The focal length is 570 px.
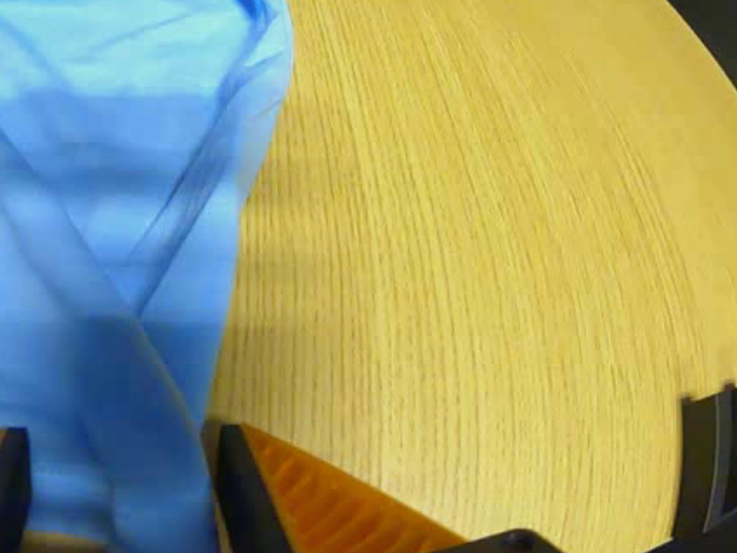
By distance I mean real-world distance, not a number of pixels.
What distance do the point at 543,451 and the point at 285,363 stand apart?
103 mm

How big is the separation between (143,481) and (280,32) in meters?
0.204

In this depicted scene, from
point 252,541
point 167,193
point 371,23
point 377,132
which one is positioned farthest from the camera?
point 371,23

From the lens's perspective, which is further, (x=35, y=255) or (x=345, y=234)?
(x=345, y=234)

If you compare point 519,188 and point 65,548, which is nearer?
point 65,548

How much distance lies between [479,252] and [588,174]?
0.094m

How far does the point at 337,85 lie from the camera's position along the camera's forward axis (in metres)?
0.231

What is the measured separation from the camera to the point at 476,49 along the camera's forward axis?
28.1cm

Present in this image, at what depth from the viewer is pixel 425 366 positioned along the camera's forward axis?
18.4cm

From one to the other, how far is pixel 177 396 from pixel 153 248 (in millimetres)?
55

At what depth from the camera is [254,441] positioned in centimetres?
13.9

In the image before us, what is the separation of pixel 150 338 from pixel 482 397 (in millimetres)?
112

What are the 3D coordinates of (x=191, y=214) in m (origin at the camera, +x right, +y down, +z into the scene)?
(-0.057, -0.023, 0.171)

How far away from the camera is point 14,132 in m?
0.159

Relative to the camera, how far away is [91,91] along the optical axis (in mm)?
181

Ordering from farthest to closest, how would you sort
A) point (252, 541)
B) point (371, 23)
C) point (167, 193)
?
1. point (371, 23)
2. point (167, 193)
3. point (252, 541)

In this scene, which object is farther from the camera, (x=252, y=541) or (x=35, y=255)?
(x=35, y=255)

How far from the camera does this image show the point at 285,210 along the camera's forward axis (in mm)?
192

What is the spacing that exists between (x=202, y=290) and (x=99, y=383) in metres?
0.044

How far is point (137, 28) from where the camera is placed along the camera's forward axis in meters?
0.206

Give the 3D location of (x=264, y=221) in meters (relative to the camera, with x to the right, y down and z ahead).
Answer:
(-0.035, -0.021, 0.187)

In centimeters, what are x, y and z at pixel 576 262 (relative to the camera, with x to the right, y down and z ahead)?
(9.2, -0.3, 23.0)

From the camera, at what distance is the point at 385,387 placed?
0.575 ft
